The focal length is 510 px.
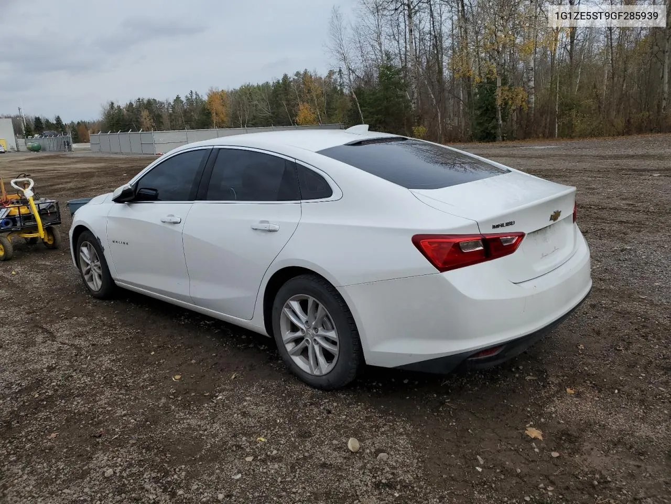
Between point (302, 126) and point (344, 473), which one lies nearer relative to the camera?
point (344, 473)

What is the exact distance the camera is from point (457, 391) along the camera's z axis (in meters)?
3.24

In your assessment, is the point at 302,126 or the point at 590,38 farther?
the point at 302,126

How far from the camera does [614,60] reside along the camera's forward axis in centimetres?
2658

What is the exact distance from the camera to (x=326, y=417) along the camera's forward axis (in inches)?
119

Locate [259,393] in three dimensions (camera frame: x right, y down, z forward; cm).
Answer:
(-50, 92, 334)

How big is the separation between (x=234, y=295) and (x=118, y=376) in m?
1.02

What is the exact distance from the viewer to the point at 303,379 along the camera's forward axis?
3371mm

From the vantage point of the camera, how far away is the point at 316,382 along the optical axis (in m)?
3.29

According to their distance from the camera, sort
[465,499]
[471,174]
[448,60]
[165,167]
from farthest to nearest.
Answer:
[448,60]
[165,167]
[471,174]
[465,499]

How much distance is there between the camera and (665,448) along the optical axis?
8.48 feet

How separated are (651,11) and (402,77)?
15239mm

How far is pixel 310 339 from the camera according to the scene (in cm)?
327

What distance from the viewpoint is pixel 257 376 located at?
356cm

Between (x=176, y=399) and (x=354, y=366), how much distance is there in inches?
47.6

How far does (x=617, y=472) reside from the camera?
2.44 meters

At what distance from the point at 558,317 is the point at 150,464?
2.41 meters

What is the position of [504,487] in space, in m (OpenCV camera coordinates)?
(0.79, 1.10, 2.39)

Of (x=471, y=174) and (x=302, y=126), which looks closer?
(x=471, y=174)

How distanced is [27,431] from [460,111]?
3639 centimetres

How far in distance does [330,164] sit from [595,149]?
1723cm

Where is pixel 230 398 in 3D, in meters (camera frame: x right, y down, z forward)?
(-0.68, 0.95, 3.30)

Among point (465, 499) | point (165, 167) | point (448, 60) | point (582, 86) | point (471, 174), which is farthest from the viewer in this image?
point (448, 60)
